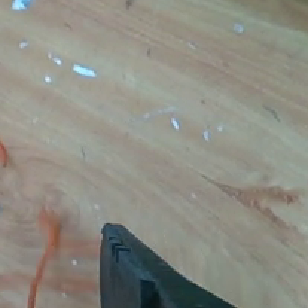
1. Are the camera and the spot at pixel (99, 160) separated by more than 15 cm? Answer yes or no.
yes
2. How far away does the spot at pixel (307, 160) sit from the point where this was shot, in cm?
21
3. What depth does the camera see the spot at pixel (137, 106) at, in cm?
22
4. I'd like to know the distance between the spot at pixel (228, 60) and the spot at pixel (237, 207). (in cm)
5
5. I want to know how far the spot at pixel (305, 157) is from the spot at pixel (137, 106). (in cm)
6
